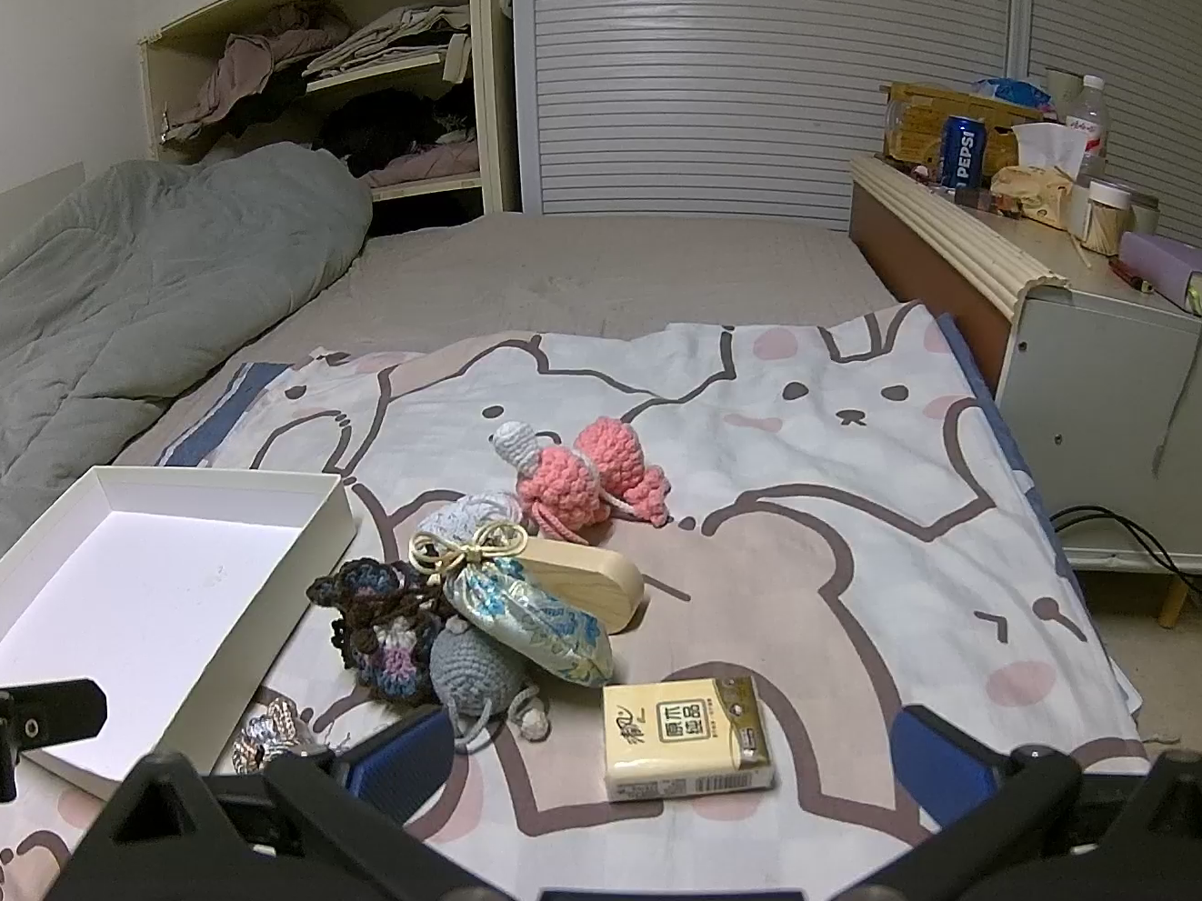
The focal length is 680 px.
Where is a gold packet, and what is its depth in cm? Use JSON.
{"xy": [676, 739], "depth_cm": 29.1}
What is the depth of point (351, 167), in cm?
114.1
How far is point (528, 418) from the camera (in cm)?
56.0
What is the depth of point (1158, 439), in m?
0.49
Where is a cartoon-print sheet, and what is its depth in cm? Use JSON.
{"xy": [853, 550], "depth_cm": 41.5}
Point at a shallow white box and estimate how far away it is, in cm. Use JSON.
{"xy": [161, 584], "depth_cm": 40.5}
